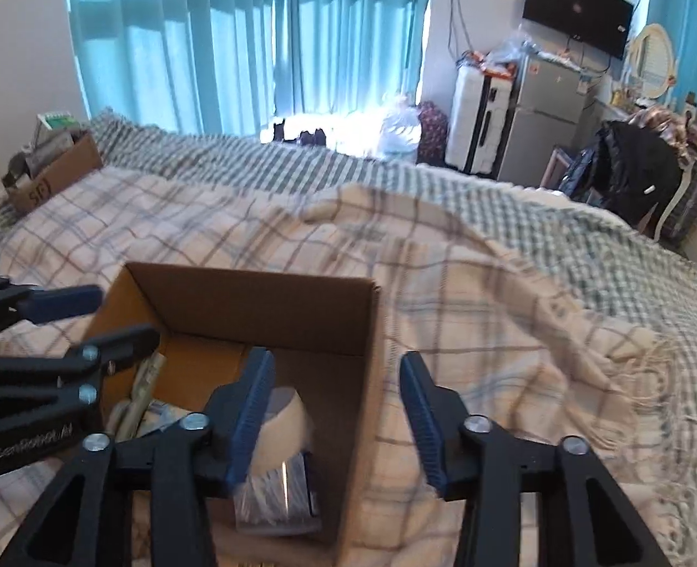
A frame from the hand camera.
### What's the camera depth reading for pixel (567, 95) in cm? Number only.
136.2

### Next: pixel (621, 202) or pixel (540, 297), which is closer to the camera?
pixel (540, 297)

### What's the camera depth reading for pixel (558, 83) in cm? Number only.
133.0

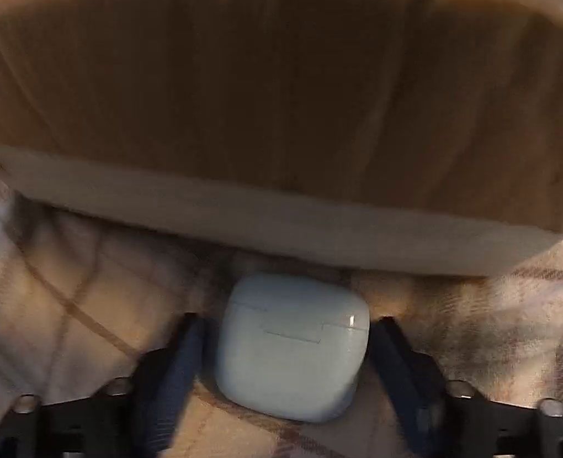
### What's the camera depth reading for pixel (352, 376) in cm? Number only.
9.8

### Next: pixel (99, 268) or pixel (461, 378), which is closer to the camera?
pixel (461, 378)

### What's the camera depth reading for pixel (366, 222) in cm? Number only.
7.2

